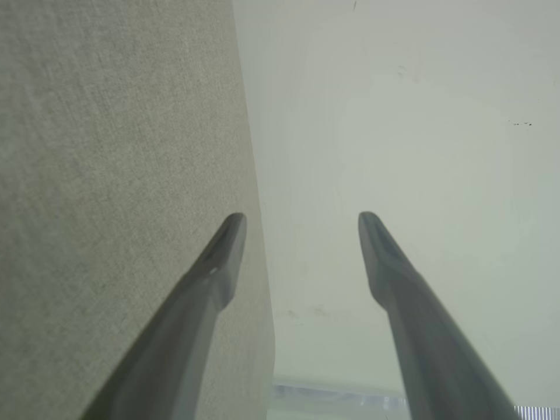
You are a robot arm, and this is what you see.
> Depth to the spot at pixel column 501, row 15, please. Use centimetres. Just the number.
41.2
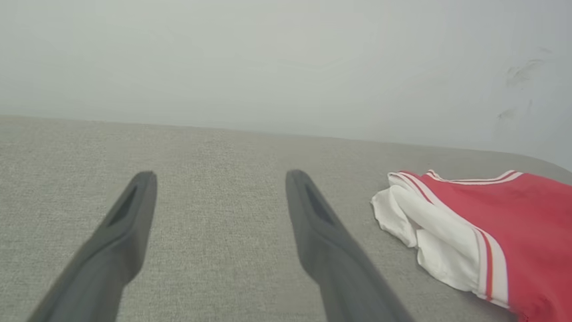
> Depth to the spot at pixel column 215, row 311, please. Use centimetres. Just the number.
20.3
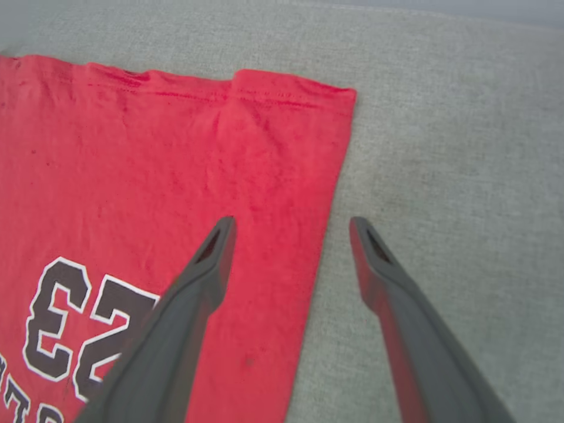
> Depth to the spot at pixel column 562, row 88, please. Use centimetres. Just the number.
16.2
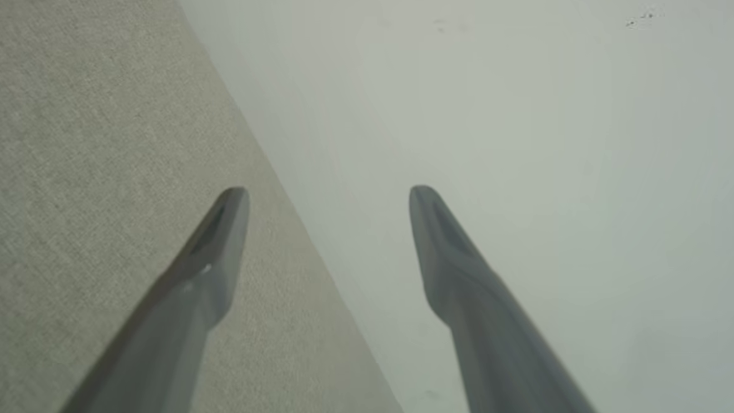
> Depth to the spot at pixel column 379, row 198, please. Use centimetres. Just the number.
69.3
